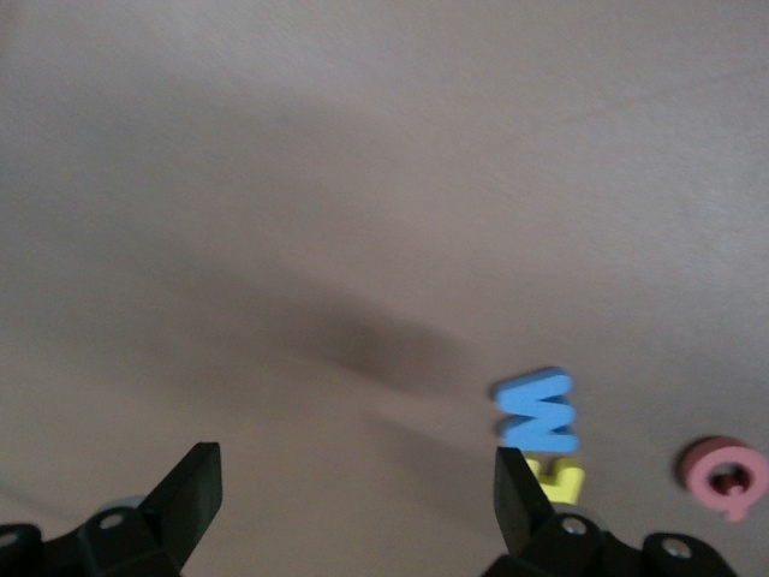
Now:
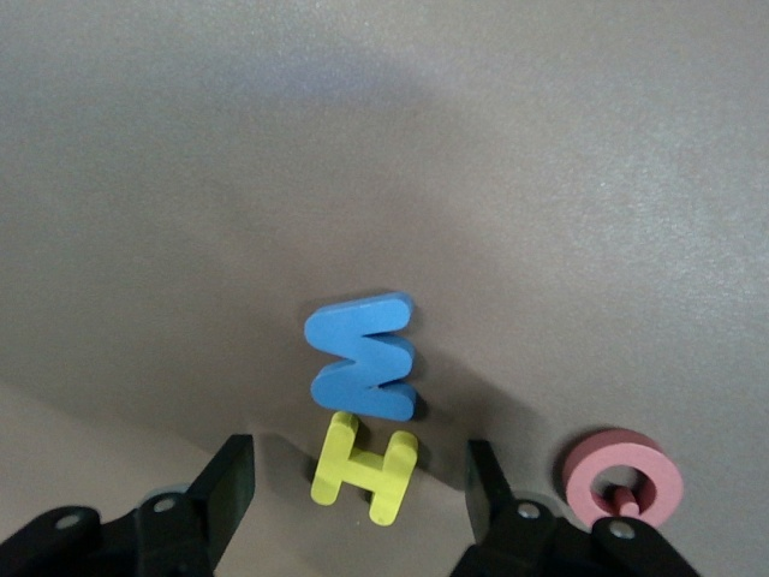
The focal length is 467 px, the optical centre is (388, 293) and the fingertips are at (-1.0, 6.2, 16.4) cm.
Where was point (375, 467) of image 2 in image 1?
[551, 483]
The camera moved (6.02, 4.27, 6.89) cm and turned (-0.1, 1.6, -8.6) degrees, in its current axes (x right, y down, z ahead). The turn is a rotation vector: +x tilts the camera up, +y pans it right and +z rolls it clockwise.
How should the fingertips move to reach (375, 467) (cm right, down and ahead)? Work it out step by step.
Same point in image 1: (551, 483)
Lens distortion: small
Corrected for the turn = (551, 483) rotated by (0.1, -1.6, 8.6) degrees = (507, 502)
Shift in x = 507 - 375 = 132 px
Pixels from centre = 507 - 388 = 119 px
Depth = (focal length × move right - pixels from centre × move ahead) / shift = (467 × 6.02 - 119 × 6.89) / 132 = (2811.34 - 819.91) / 132 = 1991.43 / 132 = 15.1 cm
Right of the camera = (x - centre x) × depth / focal length = (375 - 388) × 15.1 / 467 = -0.4 cm
Down from the camera = (y - centre y) × depth / focal length = (467 - 293) × 15.1 / 467 = 5.6 cm
From the fingertips = (right, down, depth) - fingertips = (-0.4, 5.6, 15.1) - (-1.0, 6.2, 16.4) = (0.6, -0.6, -1.3) cm
Between the fingers? yes
